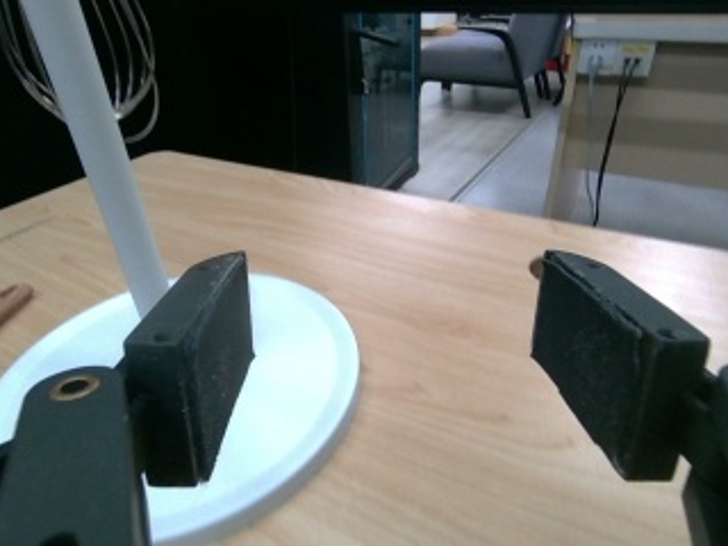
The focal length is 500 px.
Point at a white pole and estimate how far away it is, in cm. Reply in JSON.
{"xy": [133, 244], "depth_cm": 23.5}
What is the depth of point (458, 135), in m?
2.890
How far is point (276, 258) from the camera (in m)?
0.413
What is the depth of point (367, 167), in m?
1.773
